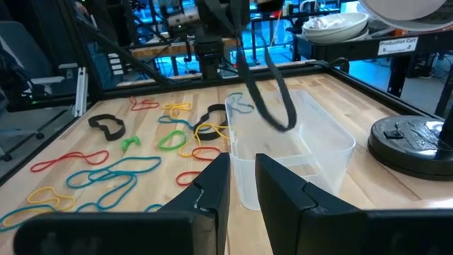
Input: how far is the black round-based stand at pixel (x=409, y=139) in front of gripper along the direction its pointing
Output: About 200 millimetres
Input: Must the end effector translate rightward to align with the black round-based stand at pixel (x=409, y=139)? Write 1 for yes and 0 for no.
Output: 1
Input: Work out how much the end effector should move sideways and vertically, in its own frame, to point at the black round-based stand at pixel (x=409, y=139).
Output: 248 millimetres to the right; 74 millimetres down
